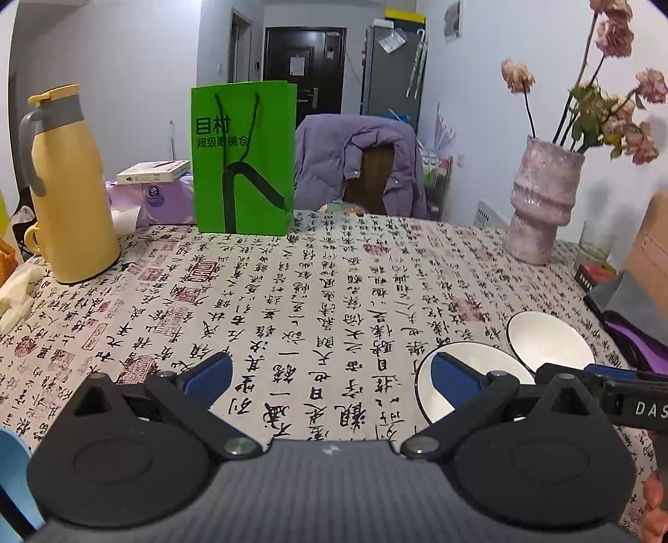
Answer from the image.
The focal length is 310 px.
**Along the viewing direction, how far away is the spot at pixel (446,154)? Tell me briefly.**
Maybe 78.1 in.

**How far apart are the green paper bag near (241,159) and the pink vase near (542,204) in real space, point to point? Tell me briefly.**
approx 21.7 in

**Which is at a greater distance from the camera, the green paper bag near (241,159) or the yellow thermos jug near (72,183)? Tell me briefly.**
The green paper bag, by depth.

